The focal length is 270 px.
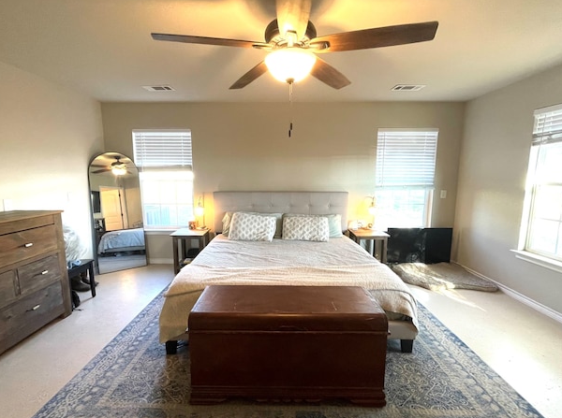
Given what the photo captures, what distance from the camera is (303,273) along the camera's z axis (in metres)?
2.28

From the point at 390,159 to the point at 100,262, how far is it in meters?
4.52

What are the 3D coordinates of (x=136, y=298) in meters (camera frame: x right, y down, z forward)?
(-1.65, 1.02, 3.07)

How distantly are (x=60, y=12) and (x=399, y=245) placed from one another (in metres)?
4.43

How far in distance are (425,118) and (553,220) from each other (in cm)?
201

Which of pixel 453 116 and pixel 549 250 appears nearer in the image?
pixel 549 250

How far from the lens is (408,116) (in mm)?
4005

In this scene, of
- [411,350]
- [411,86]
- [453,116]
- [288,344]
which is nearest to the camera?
[288,344]

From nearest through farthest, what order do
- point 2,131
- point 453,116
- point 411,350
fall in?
point 411,350 → point 2,131 → point 453,116

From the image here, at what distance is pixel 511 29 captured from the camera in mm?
1983

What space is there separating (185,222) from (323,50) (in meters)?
3.37

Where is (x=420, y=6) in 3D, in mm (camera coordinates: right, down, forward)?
(884, -1291, 1737)

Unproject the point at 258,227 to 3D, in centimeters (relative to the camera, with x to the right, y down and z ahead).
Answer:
(-29, 25, 353)

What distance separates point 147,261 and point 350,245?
3126mm

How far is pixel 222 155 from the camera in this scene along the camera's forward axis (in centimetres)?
409

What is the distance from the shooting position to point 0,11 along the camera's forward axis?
182cm

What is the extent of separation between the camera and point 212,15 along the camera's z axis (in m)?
1.83

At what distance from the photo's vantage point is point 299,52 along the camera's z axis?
162 cm

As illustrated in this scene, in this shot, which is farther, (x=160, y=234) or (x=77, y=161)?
(x=160, y=234)

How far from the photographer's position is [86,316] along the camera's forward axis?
2691mm

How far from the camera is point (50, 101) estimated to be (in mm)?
3091

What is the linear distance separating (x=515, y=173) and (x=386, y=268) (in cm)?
212
